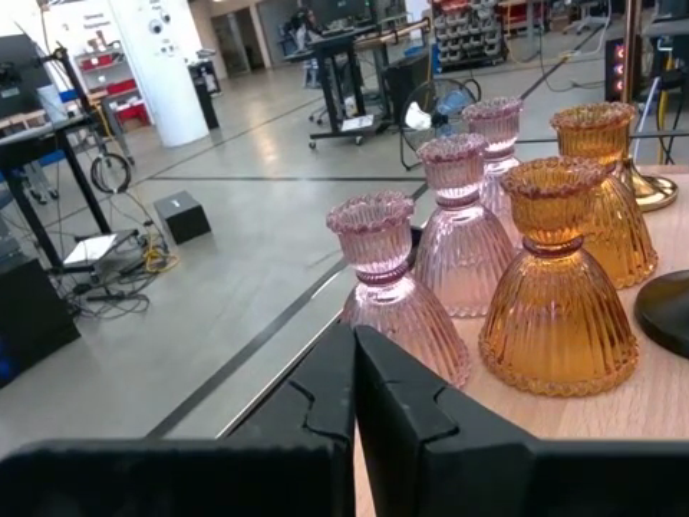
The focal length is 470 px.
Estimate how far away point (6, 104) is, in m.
2.61
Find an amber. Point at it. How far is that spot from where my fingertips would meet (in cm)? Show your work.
Where the fingertips would meet: pixel (354, 344), depth ≈ 11.0 cm
Amber: pixel (557, 339), depth ≈ 20.5 cm
Ahead = object depth − fingertip depth = 20.5 − 11.0 = 9.5 cm
Right of the fingertips ≈ 9.9 cm
Down from the fingertips ≈ 1.5 cm
Straight-line distance = √(ahead² + right² + down²) = √(9.5² + 9.9² + 1.5²) = 13.8 cm
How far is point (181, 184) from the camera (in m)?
4.24
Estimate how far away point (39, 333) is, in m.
2.21
